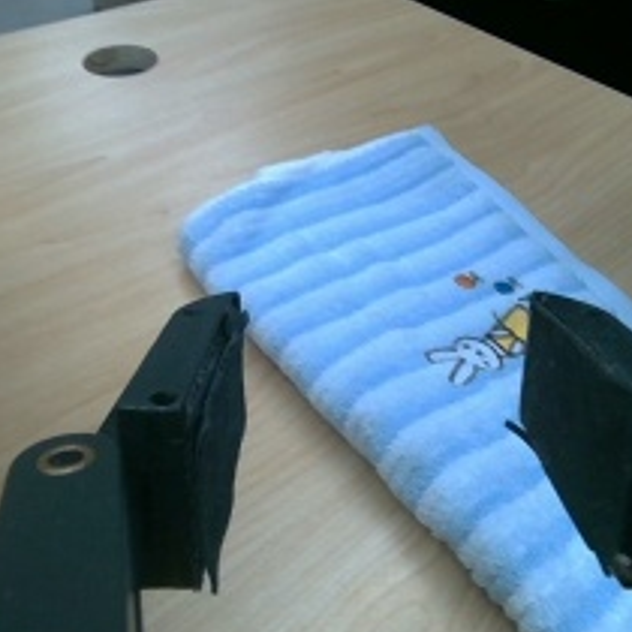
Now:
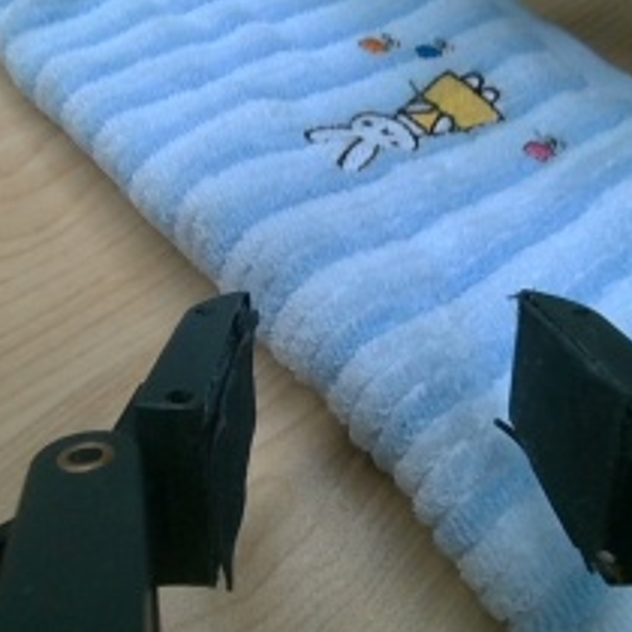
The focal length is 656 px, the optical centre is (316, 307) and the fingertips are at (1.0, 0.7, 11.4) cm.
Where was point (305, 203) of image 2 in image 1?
[434, 411]
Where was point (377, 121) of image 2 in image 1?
[472, 344]
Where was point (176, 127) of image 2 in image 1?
[339, 348]
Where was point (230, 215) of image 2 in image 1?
[388, 420]
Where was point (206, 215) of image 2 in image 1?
[371, 418]
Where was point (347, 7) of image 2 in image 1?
[443, 248]
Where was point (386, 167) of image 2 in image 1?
[483, 382]
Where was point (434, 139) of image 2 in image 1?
[513, 360]
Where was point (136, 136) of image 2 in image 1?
[313, 353]
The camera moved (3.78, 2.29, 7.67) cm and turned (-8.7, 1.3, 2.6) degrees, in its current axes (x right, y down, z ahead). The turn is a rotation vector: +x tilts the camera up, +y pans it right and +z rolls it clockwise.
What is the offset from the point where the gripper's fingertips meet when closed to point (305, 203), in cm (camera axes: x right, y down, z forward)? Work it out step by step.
Same point in image 1: (434, 411)
Lens distortion: small
With the camera's turn undone = (434, 411) rotated by (8.7, -1.3, -2.6) degrees = (420, 305)
Disparity in x = 420 - 305 = 115 px
Pixels from centre = 420 - 316 = 104 px
Depth = (focal length * move right - pixels from centre * move ahead) / disparity = (656 * 3.78 - 104 * 7.67) / 115 = (2479.68 - 797.68) / 115 = 1682 / 115 = 14.6 cm
Right of the camera = (x - centre x) * depth / focal length = (305 - 316) * 14.6 / 656 = -0.2 cm
Down from the camera = (y - centre y) * depth / focal length = (203 - 307) * 14.6 / 656 = -2.3 cm
Offset = (right, down, depth) - fingertips = (-0.2, -2.3, 14.6) - (1.0, 0.7, 11.4) = (-1.2, -3.0, 3.2) cm
Would closing now pinch that exact spot? no
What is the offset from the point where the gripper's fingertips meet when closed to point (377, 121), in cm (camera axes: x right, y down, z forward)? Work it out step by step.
Same point in image 1: (472, 344)
Lens distortion: small
With the camera's turn undone = (472, 344) rotated by (8.7, -1.3, -2.6) degrees = (456, 237)
Disparity in y = 237 - 121 = 116 px
Pixels from centre = 237 - 307 = -70 px
Depth = (focal length * move down - pixels from centre * move ahead) / disparity = (656 * 2.29 - (-70) * 7.67) / 116 = (1502.24 - (-536.9)) / 116 = 2039.14 / 116 = 17.6 cm
Right of the camera = (x - centre x) * depth / focal length = (377 - 316) * 17.6 / 656 = 1.6 cm
Down from the camera = (y - centre y) * depth / focal length = (121 - 307) * 17.6 / 656 = -5.0 cm
Offset = (right, down, depth) - fingertips = (1.6, -5.0, 17.6) - (1.0, 0.7, 11.4) = (0.6, -5.7, 6.2) cm
Would closing now pinch that exact spot? no
